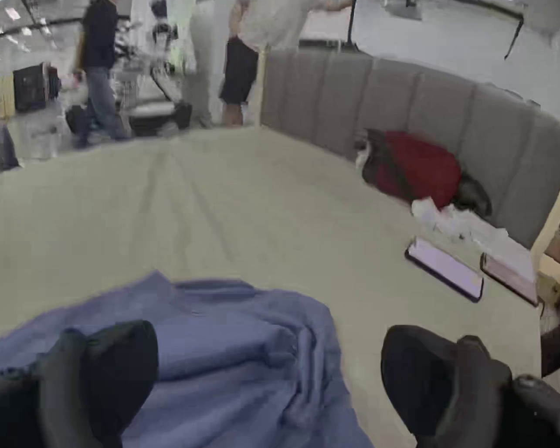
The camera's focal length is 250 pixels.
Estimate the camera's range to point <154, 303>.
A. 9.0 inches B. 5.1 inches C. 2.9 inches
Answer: A. 9.0 inches
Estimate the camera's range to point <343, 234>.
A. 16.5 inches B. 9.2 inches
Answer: A. 16.5 inches
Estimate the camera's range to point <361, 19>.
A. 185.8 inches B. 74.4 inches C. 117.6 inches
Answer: A. 185.8 inches
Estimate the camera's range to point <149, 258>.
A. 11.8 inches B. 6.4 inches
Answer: A. 11.8 inches
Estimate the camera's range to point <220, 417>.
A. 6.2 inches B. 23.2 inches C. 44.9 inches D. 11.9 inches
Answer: A. 6.2 inches
